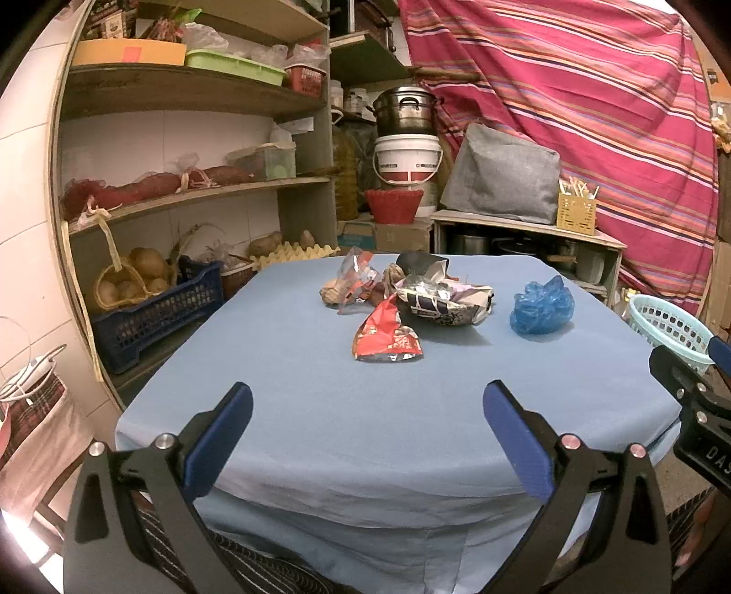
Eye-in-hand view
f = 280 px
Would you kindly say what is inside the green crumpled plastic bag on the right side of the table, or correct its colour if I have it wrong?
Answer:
Blue
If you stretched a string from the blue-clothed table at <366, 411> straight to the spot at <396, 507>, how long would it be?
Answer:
9.4 cm
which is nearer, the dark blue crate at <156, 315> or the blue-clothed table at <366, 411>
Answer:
the blue-clothed table
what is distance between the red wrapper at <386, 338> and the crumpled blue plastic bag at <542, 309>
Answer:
20.0 cm
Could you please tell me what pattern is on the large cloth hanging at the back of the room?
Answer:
Stripes
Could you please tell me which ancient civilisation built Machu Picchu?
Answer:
The Inca
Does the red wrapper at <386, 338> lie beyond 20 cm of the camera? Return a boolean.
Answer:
true
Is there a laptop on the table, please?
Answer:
No, there isn't.
